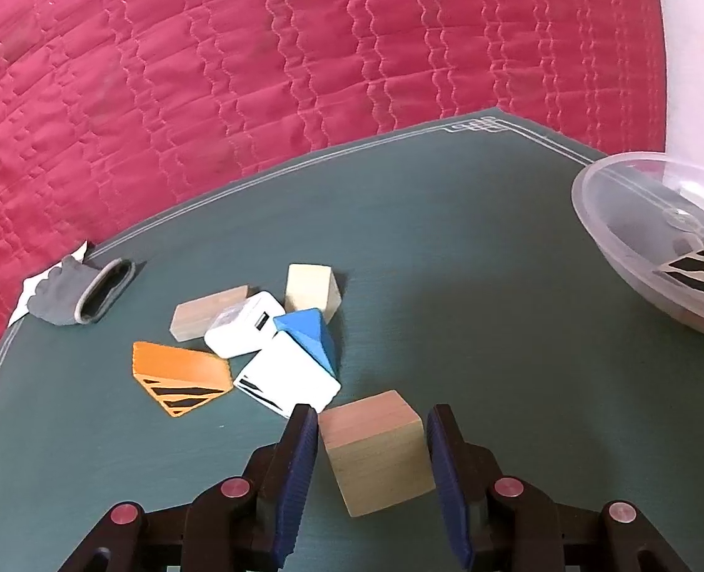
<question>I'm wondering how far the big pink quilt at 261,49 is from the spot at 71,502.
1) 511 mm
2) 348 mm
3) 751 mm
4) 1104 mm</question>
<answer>1</answer>
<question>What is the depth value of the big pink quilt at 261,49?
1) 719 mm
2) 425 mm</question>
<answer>2</answer>
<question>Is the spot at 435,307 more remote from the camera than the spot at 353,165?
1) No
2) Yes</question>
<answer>1</answer>
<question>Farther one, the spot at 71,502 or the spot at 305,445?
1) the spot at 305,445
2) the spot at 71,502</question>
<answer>2</answer>
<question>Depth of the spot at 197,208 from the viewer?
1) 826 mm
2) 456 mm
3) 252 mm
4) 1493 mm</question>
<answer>2</answer>
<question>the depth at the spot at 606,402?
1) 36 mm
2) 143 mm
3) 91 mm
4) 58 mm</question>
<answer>2</answer>
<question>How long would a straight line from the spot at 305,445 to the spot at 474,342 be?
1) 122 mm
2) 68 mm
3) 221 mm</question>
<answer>1</answer>
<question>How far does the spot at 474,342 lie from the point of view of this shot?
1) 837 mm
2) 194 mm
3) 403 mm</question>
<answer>2</answer>
